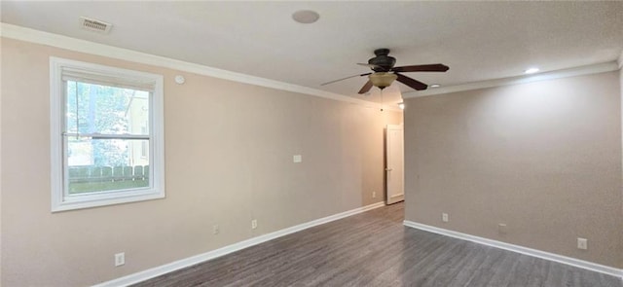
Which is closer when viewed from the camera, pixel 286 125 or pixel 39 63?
pixel 39 63

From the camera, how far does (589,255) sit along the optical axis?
3455 mm

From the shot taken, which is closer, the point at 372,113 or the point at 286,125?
the point at 286,125

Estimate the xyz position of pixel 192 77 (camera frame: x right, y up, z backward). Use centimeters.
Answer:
(-143, 80, -351)

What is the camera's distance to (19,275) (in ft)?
8.09

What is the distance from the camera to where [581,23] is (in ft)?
7.47

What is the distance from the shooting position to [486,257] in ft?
12.4

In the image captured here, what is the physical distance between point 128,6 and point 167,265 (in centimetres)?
268

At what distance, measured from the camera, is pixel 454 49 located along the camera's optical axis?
2.89 metres

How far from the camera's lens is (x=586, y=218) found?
3479 mm

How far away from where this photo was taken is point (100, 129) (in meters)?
2.93

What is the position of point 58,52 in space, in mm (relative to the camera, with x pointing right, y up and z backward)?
(-2274, 824, -2629)

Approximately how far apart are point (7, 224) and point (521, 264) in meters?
5.27

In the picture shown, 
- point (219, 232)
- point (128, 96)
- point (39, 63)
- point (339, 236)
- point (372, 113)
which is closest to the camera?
point (39, 63)

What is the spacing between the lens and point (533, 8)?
2033mm

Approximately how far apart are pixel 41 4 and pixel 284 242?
3616 millimetres

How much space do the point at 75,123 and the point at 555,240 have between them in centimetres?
558

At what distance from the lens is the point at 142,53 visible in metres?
3.07

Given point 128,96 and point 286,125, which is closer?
point 128,96

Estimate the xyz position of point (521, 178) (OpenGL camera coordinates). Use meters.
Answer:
(2.84, -0.47, -3.96)

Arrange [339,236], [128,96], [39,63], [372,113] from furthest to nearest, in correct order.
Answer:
[372,113] > [339,236] > [128,96] > [39,63]

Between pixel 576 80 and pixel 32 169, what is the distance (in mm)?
5775

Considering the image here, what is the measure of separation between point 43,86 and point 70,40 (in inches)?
18.6
